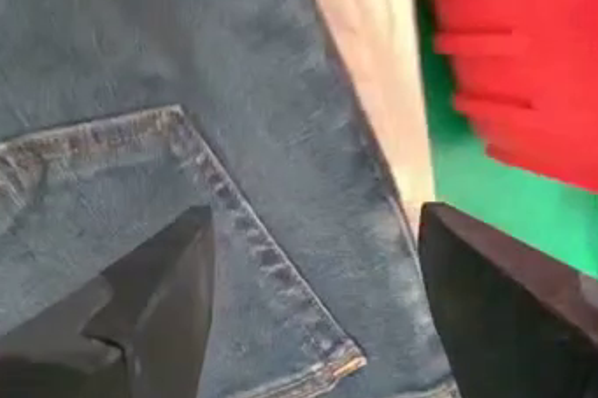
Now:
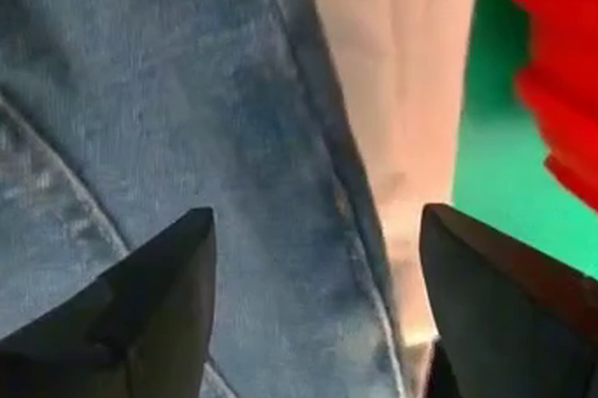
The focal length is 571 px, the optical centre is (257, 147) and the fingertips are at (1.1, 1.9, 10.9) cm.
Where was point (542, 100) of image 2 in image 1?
[476, 105]
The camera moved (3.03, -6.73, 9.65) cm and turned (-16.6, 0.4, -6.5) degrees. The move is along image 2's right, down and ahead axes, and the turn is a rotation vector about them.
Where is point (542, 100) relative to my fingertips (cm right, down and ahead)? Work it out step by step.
In image 1: (476, 105)
Lens distortion: small
With the camera's turn undone = (476, 105) rotated by (16.6, -0.4, 6.5) degrees = (498, -42)
Disparity in y = -42 - 100 = -142 px
Pixels from centre = -42 - 147 = -189 px
Depth = (focal length * move down - pixels from centre * move ahead) / disparity = (571 * (-6.73) - (-189) * 9.65) / (-142) = (-3842.83 - (-1823.85)) / (-142) = -2018.98 / (-142) = 14.2 cm
Right of the camera = (x - centre x) * depth / focal length = (542 - 257) * 14.2 / 571 = 7.1 cm
Down from the camera = (y - centre y) * depth / focal length = (100 - 147) * 14.2 / 571 = -1.2 cm
From the fingertips = (right, down, depth) - fingertips = (7.1, -1.2, 14.2) - (1.1, 1.9, 10.9) = (6.0, -3.1, 3.3) cm
Between the fingers? no
